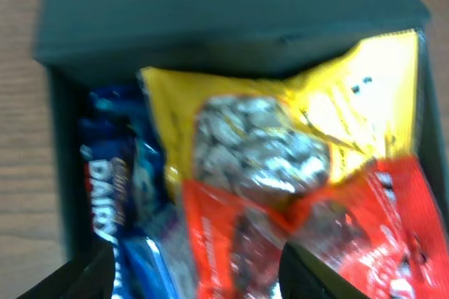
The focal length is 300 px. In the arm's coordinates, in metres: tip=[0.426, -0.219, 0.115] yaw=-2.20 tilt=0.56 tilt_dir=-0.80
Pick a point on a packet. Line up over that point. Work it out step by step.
Packet: pixel (106, 150)
Going straight down, the gripper lands at: (181, 230)
Error right in the picture ≈ -0.039 m
Error up in the picture ≈ 0.040 m
Picture right, in the arm's axes = (cos(yaw), sin(yaw)) = (cos(-2.20), sin(-2.20)) = (-0.589, -0.808)
Picture up, in the arm's axes = (-sin(yaw), cos(yaw)) = (0.808, -0.589)
Move = error right * picture right + error up * picture up = -0.039 * (-0.589, -0.808) + 0.040 * (0.808, -0.589) = (0.055, 0.008) m
Goal = tip + move = (0.426, -0.219) + (0.055, 0.008) = (0.481, -0.211) m
Length of the move = sqrt(0.055^2 + 0.008^2) = 0.056 m
Lined up before moving (within 0.02 m)? 0.056 >= 0.02, so no
